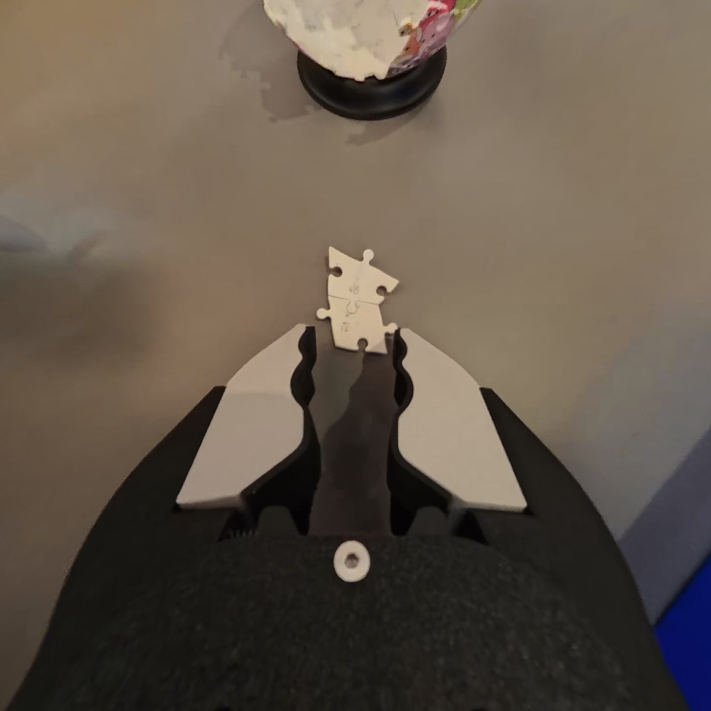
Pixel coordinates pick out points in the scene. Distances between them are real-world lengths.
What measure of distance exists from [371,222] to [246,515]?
15.4 cm

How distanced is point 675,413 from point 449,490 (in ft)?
0.51

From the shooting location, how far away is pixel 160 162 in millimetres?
178

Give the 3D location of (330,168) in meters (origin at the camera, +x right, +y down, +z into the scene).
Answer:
(-0.015, -0.109, 0.174)

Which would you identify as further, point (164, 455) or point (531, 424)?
point (531, 424)

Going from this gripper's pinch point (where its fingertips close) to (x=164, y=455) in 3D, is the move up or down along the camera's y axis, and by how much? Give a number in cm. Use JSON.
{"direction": "down", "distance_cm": 3.4}

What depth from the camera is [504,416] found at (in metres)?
0.08

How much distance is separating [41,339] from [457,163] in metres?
0.25

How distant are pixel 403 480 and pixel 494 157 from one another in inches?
7.40

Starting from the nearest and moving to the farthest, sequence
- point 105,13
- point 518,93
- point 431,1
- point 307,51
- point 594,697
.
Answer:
point 594,697 → point 431,1 → point 307,51 → point 518,93 → point 105,13

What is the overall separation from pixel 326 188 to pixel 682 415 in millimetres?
216

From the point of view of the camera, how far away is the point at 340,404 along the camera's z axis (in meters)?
0.15

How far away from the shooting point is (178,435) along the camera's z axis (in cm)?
7.5

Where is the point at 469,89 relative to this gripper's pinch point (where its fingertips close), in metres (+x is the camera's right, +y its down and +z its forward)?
(0.069, -0.150, 0.036)

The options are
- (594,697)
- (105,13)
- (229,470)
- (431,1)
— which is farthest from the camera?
(105,13)

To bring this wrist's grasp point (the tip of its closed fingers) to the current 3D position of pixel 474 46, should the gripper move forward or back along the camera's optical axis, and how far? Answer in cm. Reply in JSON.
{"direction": "forward", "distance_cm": 4.1}

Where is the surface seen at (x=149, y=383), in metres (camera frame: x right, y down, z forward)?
(-0.108, 0.015, 0.156)

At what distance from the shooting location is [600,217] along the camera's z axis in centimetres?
16.2

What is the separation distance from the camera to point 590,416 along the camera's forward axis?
14.5cm

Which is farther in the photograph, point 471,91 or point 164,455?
point 471,91

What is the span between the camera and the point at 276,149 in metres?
0.18

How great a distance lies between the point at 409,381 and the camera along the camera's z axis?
94 millimetres

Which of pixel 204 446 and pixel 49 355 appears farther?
pixel 49 355

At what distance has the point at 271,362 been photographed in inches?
3.99

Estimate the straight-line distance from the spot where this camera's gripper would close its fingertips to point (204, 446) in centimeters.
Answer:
8.6

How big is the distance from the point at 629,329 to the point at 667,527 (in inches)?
3.64

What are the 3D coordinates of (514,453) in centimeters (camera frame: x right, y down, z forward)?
(3.8, 2.4, 7.2)
